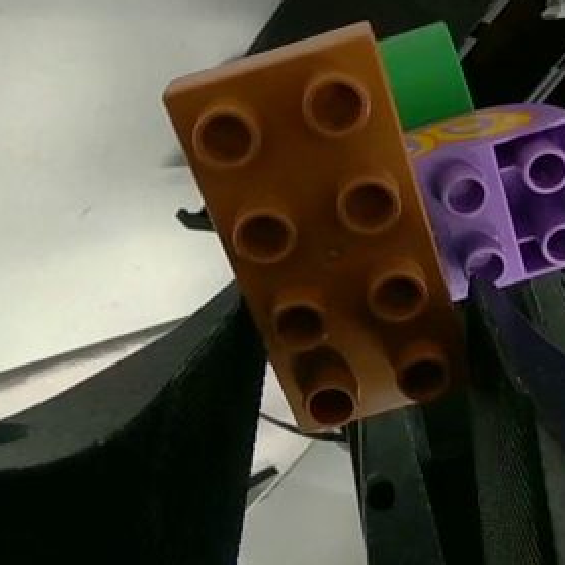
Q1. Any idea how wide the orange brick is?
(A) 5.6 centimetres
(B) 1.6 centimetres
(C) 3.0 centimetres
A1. (C)

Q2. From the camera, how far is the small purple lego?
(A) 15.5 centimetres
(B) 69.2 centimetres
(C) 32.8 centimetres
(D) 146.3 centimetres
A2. (A)

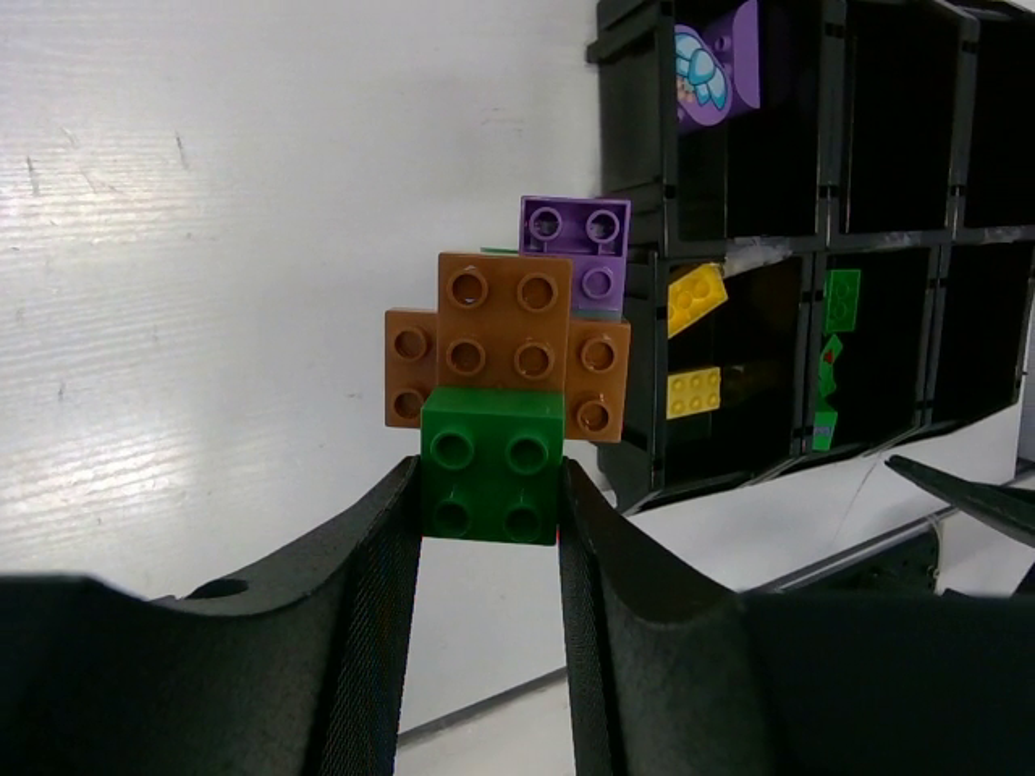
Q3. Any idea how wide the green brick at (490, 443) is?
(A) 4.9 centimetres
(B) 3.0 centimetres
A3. (B)

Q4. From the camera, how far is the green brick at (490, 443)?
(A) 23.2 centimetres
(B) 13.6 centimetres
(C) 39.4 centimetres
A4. (B)

